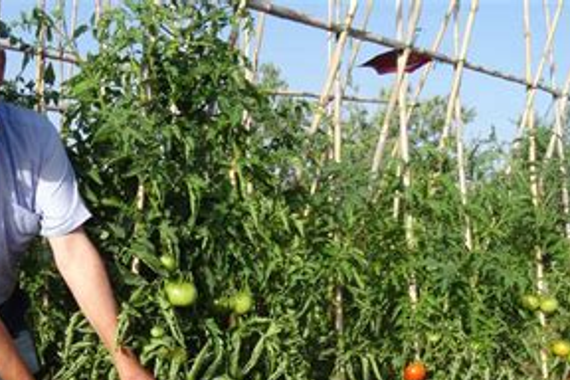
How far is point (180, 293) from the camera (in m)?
2.098
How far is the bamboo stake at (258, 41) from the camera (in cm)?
254.3
